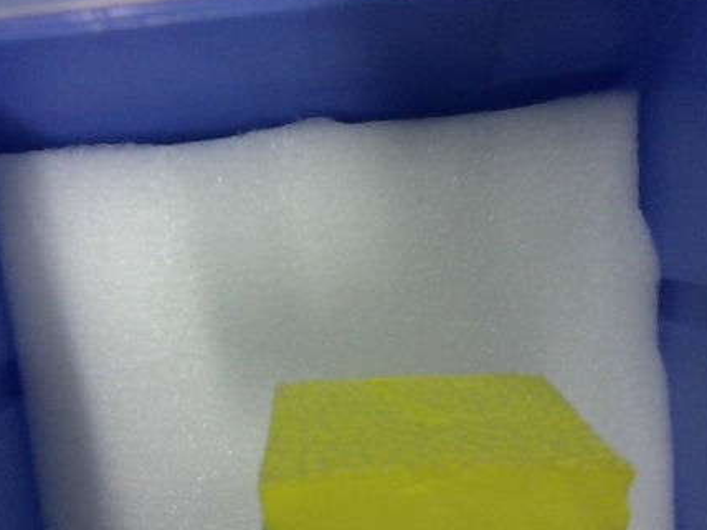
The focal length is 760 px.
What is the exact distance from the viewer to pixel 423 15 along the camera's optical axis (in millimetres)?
172

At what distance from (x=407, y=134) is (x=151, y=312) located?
82 mm

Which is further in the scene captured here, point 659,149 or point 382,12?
point 659,149

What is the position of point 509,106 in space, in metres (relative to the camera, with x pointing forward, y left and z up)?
(0.205, -0.042, 0.043)

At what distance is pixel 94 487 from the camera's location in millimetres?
202

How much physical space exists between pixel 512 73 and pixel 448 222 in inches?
1.63

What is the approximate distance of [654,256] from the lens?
203 mm

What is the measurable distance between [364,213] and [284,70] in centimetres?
4.2

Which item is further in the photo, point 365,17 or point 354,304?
point 354,304

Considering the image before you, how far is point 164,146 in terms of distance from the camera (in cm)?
20.0

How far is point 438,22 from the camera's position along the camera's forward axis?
0.573 feet

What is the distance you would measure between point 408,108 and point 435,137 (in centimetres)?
1.1

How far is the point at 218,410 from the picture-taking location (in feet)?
0.67

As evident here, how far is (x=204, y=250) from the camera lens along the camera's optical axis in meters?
0.20

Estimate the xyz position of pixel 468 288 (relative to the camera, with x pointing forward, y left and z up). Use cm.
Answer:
(20.3, -3.1, -0.6)

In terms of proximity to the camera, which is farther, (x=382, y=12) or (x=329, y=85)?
(x=329, y=85)

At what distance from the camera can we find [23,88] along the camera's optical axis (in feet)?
0.59

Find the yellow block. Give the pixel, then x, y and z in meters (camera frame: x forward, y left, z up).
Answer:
[445,522], at (0.134, -0.016, -0.045)
